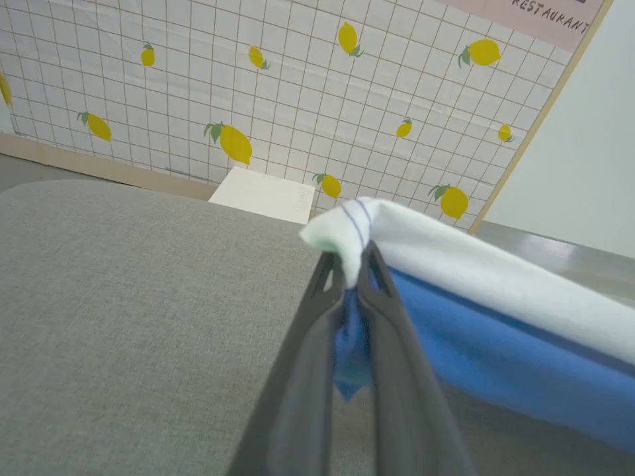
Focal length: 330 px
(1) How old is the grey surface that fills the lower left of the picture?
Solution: The photo can't show how old the grey surface is.
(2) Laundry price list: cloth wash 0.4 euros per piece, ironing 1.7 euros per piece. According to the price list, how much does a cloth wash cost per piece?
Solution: A cloth wash costs 0.4 euros per piece.
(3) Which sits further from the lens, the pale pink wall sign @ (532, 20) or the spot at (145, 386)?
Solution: The pale pink wall sign @ (532, 20)
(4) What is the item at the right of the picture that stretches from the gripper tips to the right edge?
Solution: It is a piece of blue and white fabric.
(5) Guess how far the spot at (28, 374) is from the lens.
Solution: Around 19.7 centimeters
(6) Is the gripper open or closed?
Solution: Closed, pinching something.
